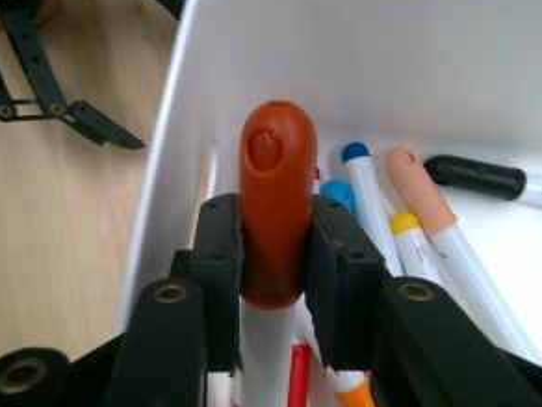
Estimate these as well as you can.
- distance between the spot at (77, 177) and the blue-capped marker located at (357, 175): 0.157 m
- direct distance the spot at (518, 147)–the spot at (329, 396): 0.151 m
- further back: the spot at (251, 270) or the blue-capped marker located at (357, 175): the blue-capped marker located at (357, 175)
